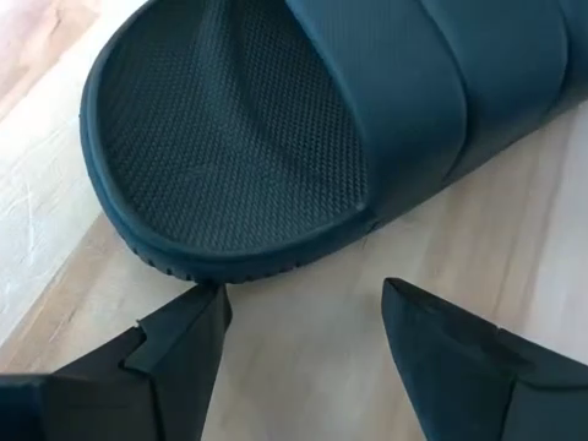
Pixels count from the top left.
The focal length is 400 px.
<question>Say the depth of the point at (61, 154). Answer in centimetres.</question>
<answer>12.4</answer>
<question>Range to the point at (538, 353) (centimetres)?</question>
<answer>6.7</answer>
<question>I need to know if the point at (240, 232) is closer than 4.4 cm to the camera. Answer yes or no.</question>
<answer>No</answer>
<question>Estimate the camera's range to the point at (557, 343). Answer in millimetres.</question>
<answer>133</answer>
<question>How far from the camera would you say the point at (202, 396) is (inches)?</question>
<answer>3.3</answer>
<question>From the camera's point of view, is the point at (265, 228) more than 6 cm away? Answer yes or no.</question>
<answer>Yes</answer>
